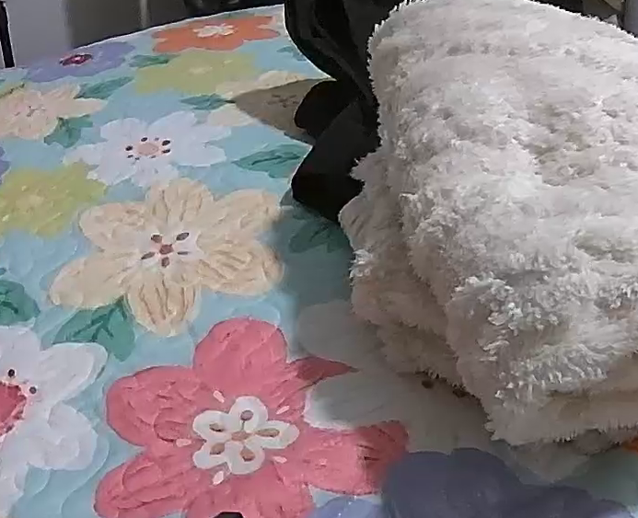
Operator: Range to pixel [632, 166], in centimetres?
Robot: about 32.2 cm
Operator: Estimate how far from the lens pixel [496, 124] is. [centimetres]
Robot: about 33.7 cm
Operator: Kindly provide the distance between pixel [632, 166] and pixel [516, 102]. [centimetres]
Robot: about 7.0 cm
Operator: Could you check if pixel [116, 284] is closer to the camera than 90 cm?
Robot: yes
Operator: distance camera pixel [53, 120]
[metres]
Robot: about 0.684 m
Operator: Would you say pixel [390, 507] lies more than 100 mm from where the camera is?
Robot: yes
